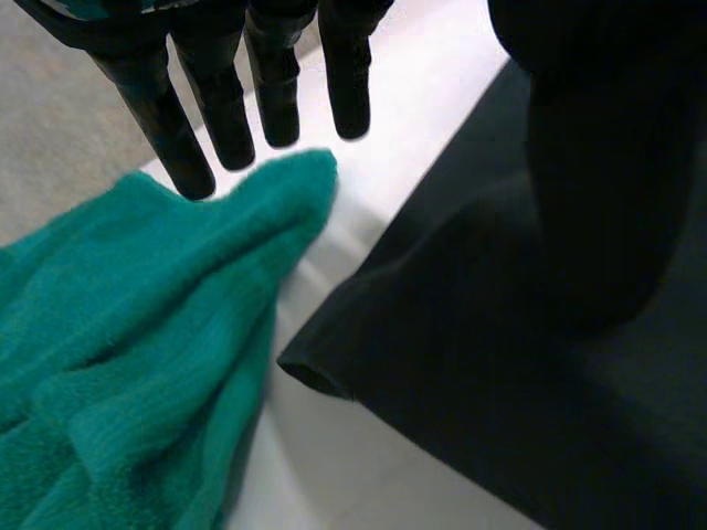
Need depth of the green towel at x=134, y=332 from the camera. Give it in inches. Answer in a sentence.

The estimated depth of the green towel at x=134, y=332 from the camera is 8.4 in.

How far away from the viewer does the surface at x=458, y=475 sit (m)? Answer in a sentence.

Looking through the camera, the surface at x=458, y=475 is about 0.122 m away.

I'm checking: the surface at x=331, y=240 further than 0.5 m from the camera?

Nope.

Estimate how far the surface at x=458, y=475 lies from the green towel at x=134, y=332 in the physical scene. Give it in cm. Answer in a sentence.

The straight-line distance between the green towel at x=134, y=332 and the surface at x=458, y=475 is 16.8 cm.

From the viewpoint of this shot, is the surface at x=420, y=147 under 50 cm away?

Yep.

